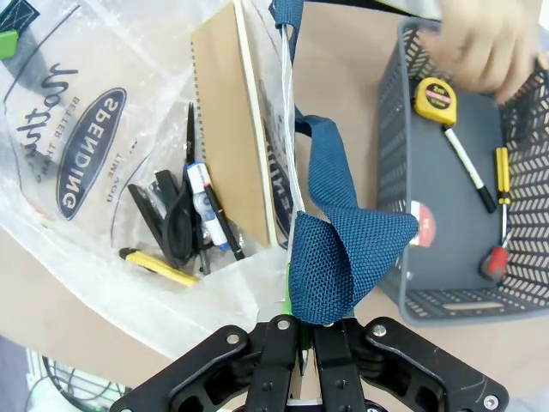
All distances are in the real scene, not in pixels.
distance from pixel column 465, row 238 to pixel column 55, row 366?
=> 119.8 cm.
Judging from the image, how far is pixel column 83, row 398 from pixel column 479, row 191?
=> 115.9 cm.
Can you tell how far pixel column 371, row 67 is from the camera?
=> 39.0 cm.
